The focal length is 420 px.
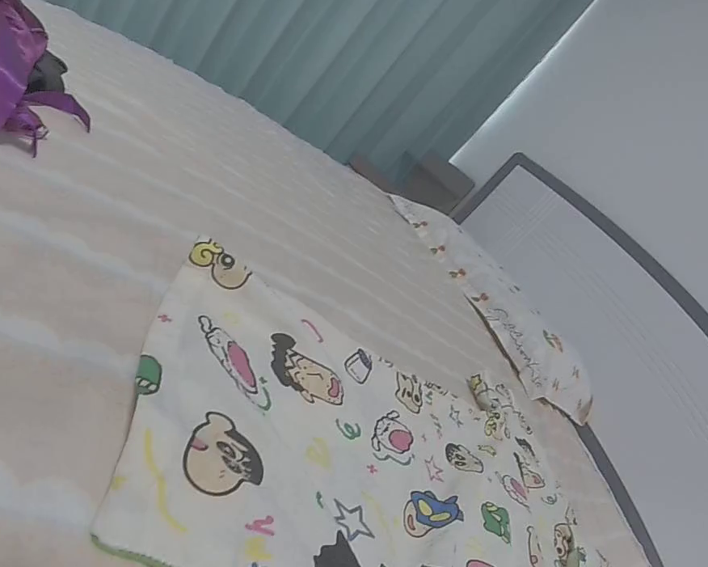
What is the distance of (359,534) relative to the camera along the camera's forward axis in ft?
0.64

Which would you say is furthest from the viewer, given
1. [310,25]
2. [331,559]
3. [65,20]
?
[310,25]

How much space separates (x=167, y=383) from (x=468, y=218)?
1.61m

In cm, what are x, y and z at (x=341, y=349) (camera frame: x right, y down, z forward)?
(-0.9, 5.1, 33.2)

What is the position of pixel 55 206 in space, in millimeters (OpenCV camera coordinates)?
(-184, -58, 223)

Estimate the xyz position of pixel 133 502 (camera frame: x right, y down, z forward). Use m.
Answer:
(-0.076, 0.078, 0.120)

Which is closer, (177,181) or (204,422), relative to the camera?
(204,422)

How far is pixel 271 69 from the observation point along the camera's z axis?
4.667 feet

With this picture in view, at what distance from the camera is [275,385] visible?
9.50 inches

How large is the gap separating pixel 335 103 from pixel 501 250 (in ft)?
2.62

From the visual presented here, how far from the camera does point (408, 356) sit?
45.4 cm

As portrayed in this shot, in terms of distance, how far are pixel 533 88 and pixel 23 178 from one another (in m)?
2.00

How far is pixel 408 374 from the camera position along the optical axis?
15.55 inches

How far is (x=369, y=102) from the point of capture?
1.67m

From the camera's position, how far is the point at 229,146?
617mm

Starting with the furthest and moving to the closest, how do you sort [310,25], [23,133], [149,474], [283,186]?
[310,25] > [283,186] > [23,133] > [149,474]

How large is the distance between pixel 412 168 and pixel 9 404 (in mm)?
1922

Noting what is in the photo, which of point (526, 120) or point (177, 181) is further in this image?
point (526, 120)

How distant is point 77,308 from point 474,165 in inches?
72.57

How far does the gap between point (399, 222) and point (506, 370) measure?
0.53 meters

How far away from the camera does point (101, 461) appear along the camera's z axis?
0.416ft

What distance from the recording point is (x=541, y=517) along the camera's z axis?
42.0 centimetres

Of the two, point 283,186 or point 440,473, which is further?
point 283,186
